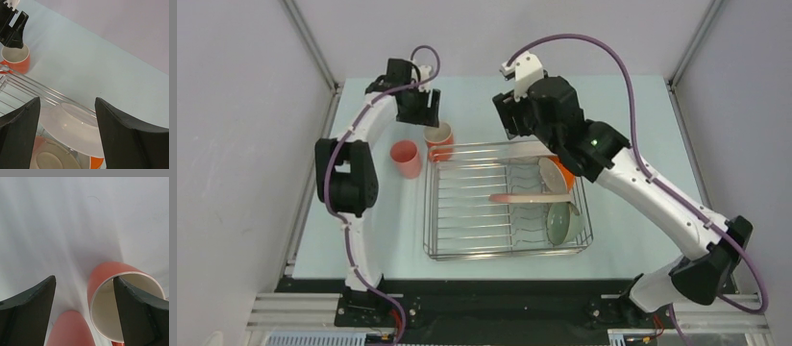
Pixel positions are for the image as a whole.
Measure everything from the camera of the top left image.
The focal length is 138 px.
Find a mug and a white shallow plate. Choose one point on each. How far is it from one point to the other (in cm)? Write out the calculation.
Mug: pixel (17, 58), depth ~ 48.2 cm
White shallow plate: pixel (74, 128), depth ~ 28.1 cm
Offset in the image plane ~ 26.6 cm
Depth offset = 48.2 - 28.1 = 20.1 cm
Straight-line distance = sqrt(offset in the image plane**2 + depth offset**2) = sqrt(26.6**2 + 20.1**2) = 33.3 cm
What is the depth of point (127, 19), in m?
0.49
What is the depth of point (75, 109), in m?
0.36
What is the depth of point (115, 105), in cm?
51.5
